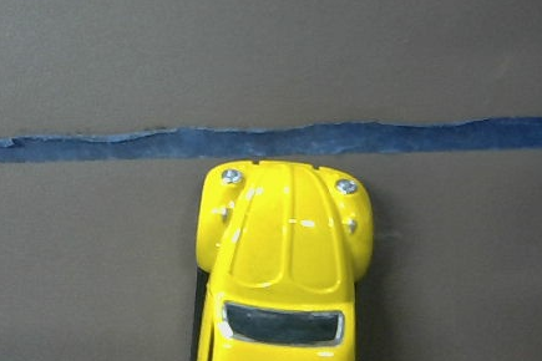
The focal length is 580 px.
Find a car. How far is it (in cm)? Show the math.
Pixel: (285, 227)
Edges: (208, 276), (357, 280)
Span in pixels = √((357 − 208)² + (280 − 276)²) = 149 px
Real span ≈ 3.6 cm
Distance = focal length × real span / span in pixels = 580 × 3.6 / 149 = 14.0 cm
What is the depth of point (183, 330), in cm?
17.3
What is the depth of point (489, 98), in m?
0.17
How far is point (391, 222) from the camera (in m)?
0.17
